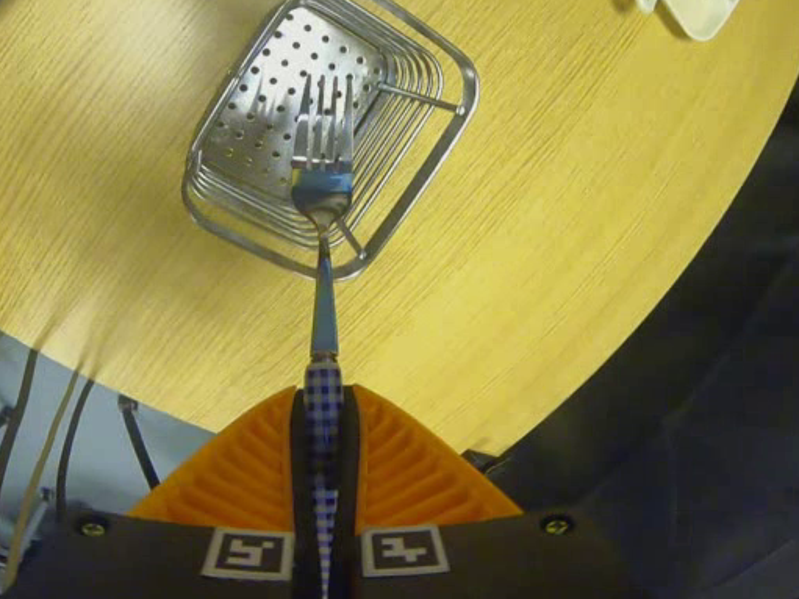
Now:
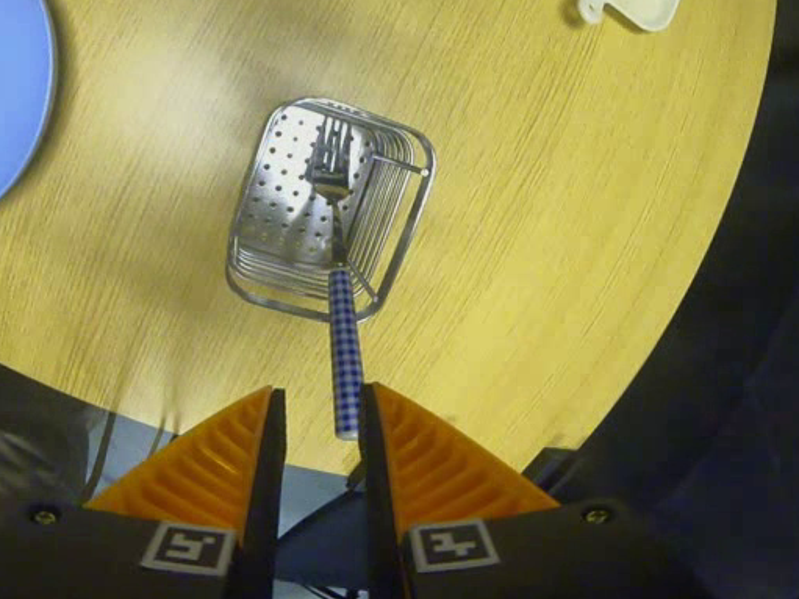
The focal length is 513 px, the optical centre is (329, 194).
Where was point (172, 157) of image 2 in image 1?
[146, 36]
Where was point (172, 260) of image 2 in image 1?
[114, 160]
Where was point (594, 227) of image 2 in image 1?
[582, 225]
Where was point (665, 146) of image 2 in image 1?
[672, 158]
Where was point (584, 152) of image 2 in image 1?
[594, 142]
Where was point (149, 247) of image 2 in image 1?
[84, 146]
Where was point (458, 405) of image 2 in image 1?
[389, 392]
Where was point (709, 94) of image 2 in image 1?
[725, 118]
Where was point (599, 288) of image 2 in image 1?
[568, 292]
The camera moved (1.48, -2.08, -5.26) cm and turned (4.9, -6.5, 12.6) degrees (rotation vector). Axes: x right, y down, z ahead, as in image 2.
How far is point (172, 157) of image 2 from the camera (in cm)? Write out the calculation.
Same point in image 1: (146, 36)
Lens distortion: too large to triangulate
Depth by eye: about 30.4 cm
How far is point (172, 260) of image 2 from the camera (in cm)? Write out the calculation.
Same point in image 1: (114, 160)
Lens distortion: too large to triangulate
Depth by eye: about 31.6 cm
